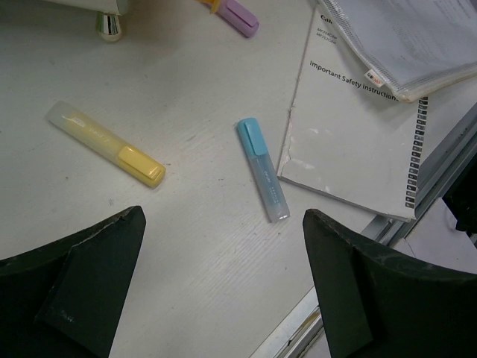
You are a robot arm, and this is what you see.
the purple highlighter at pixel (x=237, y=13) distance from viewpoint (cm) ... 34.3
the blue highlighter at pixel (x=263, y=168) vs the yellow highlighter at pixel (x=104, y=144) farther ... blue highlighter
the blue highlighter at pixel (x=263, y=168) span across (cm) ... 2.4
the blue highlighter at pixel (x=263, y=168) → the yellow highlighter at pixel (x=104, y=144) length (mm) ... 160
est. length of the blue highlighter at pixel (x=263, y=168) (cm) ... 11.6
